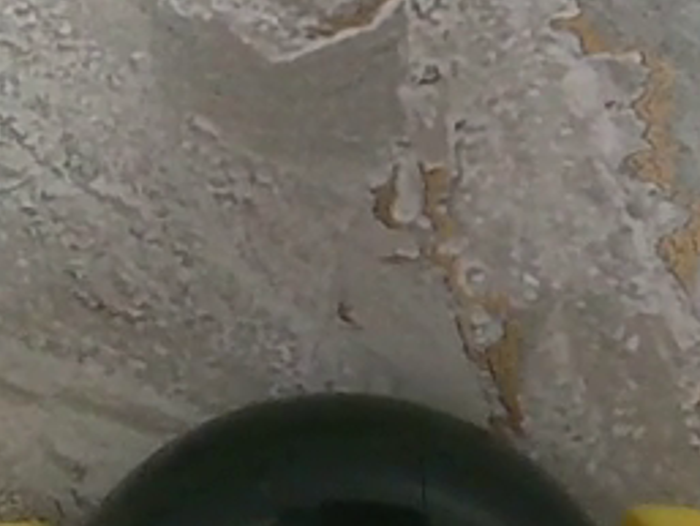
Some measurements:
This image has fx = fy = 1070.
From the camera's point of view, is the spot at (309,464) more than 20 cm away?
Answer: No.
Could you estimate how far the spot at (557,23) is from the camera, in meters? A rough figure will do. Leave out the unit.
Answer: 0.09
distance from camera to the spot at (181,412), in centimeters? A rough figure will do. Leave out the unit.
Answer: 10
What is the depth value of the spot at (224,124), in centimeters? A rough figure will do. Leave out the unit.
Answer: 9
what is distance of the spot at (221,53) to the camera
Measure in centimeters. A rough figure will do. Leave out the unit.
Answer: 9
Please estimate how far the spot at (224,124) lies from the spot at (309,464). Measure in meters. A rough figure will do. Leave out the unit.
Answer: 0.03
